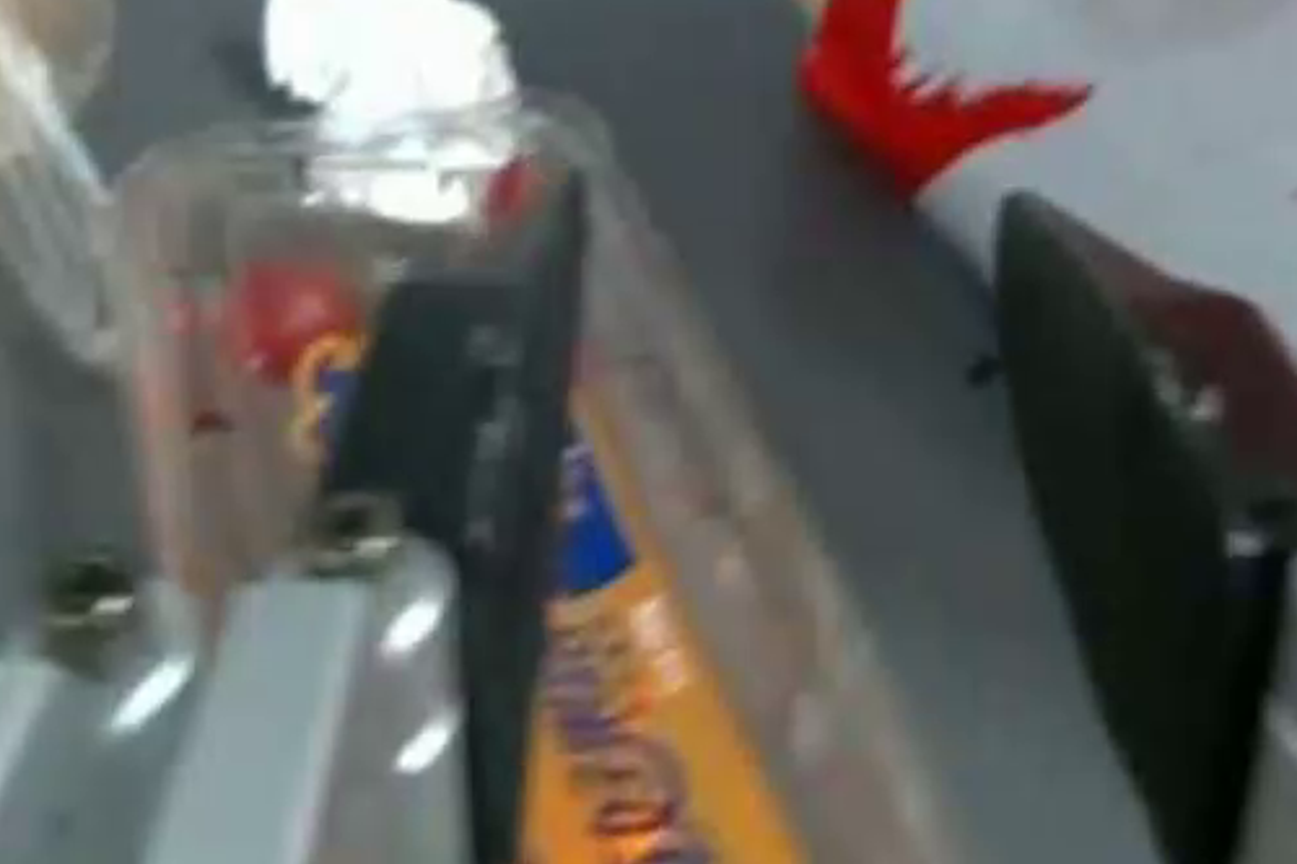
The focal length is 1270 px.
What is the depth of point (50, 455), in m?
0.240
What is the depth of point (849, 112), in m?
0.413
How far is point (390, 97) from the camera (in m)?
0.308
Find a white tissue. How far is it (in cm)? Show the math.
Position in the image: (377, 45)
Endpoints: (271, 80), (514, 80)
Span in the image = 514 − 271 = 243 px
Real span ≈ 6.0 cm
Distance from the camera = focal length × real span ÷ span in the image = 1270 × 6.0 ÷ 243 = 31.4 cm
